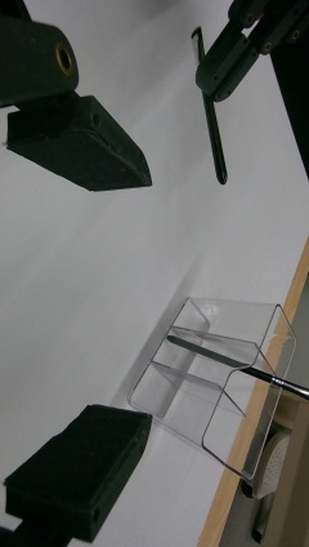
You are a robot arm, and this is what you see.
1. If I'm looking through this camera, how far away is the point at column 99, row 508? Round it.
Roughly 7 cm.
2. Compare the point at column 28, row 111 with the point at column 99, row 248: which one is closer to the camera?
The point at column 28, row 111, I think.
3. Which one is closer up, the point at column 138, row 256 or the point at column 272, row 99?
Looks like the point at column 138, row 256.
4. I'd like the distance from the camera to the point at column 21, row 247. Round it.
I'd say 19 cm.
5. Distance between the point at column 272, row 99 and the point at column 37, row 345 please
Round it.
Somewhere around 50 cm.
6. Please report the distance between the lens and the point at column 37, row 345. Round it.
The depth is 20 cm.
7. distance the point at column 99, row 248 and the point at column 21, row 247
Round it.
Close to 6 cm.
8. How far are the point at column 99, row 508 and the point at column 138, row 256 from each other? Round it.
Approximately 21 cm.
